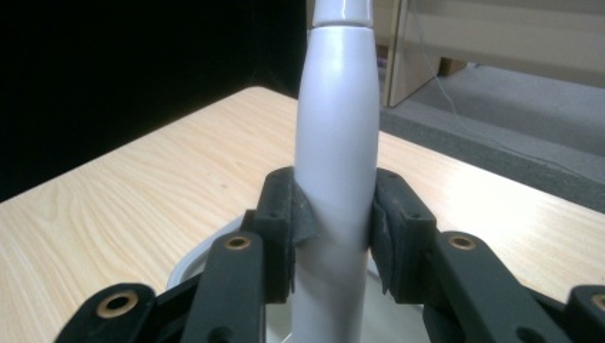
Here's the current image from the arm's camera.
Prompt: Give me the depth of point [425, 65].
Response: 185.5 cm

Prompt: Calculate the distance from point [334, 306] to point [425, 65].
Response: 202.5 cm

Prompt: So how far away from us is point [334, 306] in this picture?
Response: 9.4 cm

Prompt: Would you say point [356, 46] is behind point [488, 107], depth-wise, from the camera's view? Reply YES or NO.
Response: NO

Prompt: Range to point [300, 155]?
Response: 9.1 cm

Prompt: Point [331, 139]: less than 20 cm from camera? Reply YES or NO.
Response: YES

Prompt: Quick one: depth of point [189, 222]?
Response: 31.7 cm

